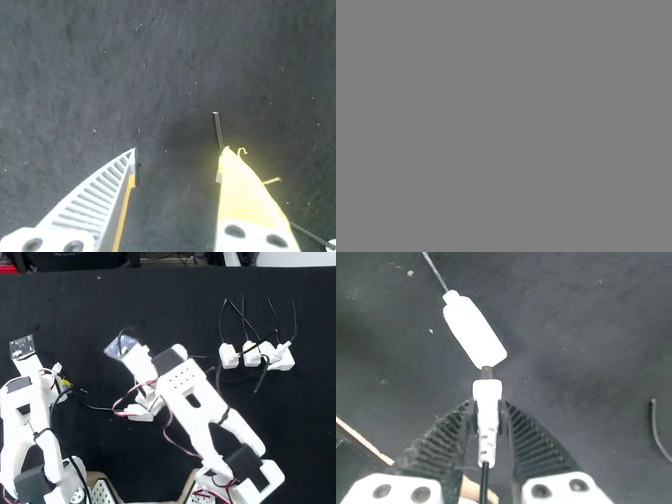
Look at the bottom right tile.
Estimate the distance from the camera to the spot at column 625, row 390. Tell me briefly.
Maybe 20.2 cm.
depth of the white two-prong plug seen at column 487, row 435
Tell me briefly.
Estimated at 11.8 cm.
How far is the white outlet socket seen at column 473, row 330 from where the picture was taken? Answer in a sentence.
That's 14.0 cm.
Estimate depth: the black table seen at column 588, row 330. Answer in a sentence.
That's 18.2 cm.
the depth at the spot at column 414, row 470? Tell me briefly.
About 8.1 cm from the camera.
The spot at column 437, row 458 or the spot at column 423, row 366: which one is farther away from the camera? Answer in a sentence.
The spot at column 423, row 366 is more distant.
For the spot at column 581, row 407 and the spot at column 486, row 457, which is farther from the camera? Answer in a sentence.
The spot at column 581, row 407 is deeper.
